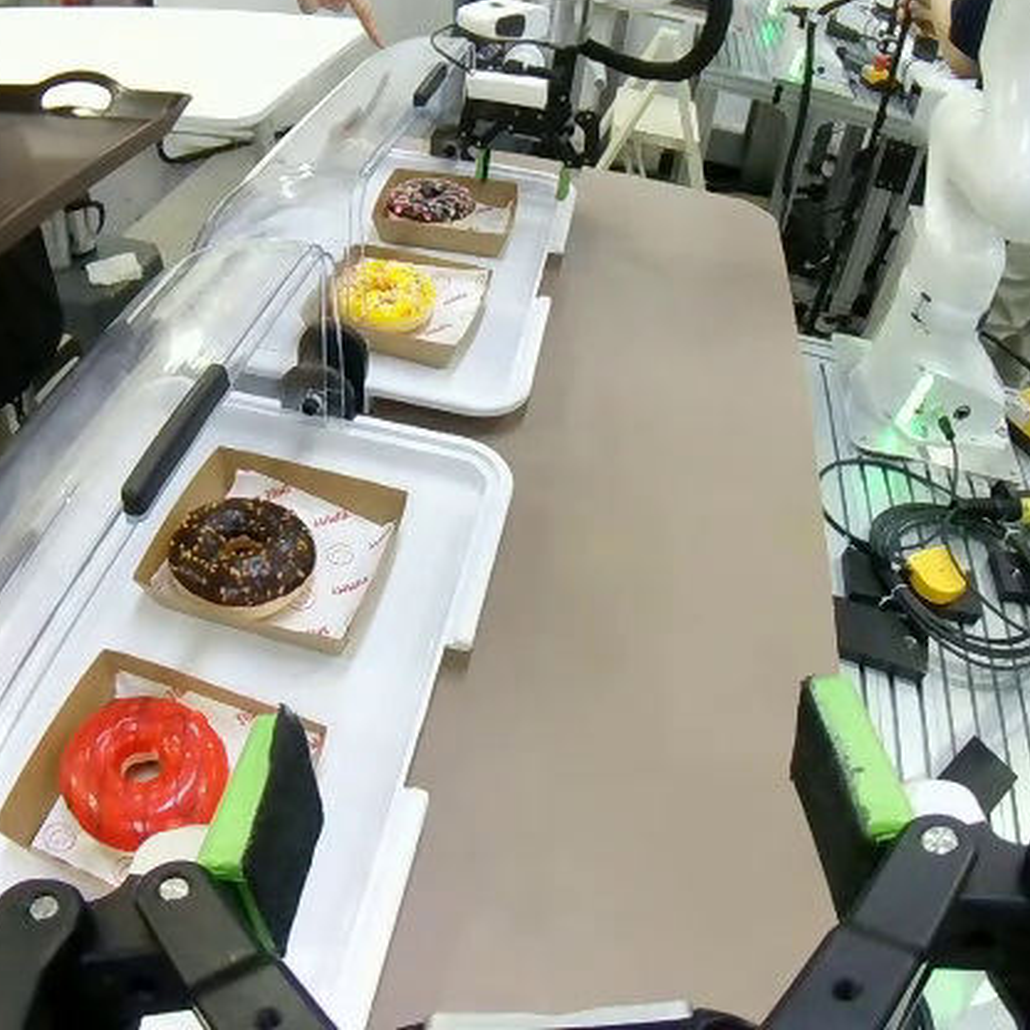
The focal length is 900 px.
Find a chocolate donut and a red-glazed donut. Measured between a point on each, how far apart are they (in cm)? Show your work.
Chocolate donut: pixel (241, 553), depth ≈ 54.1 cm
Red-glazed donut: pixel (137, 734), depth ≈ 43.4 cm
Offset in the image plane ≈ 9.2 cm
Depth offset = 54.1 − 43.4 = 10.7 cm
Distance = √(offset in the image plane² + depth offset²) = √(9.2² + 10.7²) = 14.1 cm
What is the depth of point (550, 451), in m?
0.69
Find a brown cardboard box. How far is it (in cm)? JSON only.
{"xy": [367, 498], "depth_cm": 60.0}
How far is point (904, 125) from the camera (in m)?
2.01
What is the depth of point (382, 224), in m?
0.88
